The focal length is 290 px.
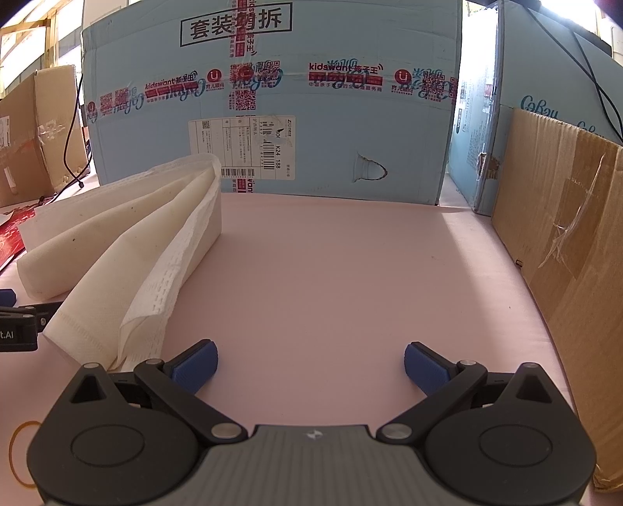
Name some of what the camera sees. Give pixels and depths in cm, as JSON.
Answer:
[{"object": "pink bench", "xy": [351, 273], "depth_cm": 21.2}]

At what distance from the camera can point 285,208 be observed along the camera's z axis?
295 millimetres

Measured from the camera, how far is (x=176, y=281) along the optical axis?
0.110m

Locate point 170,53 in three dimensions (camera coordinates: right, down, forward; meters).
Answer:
(-0.163, -0.255, 0.230)

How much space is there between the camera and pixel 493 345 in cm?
15.5

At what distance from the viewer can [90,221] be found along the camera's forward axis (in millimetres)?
170

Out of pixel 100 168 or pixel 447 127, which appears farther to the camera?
pixel 100 168

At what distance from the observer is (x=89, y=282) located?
109mm

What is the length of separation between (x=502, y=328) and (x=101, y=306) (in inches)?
9.32

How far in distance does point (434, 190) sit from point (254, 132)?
21.3 centimetres

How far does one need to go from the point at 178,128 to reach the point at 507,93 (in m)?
0.376

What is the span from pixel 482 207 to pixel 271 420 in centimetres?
32.2

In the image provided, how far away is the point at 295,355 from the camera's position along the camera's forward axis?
0.504 feet

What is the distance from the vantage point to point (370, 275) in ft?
0.689

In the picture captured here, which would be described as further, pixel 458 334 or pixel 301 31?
pixel 301 31

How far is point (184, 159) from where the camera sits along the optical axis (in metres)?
0.195

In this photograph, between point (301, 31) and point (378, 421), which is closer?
point (378, 421)

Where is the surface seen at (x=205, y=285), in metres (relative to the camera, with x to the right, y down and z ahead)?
(-0.077, 0.007, 0.197)
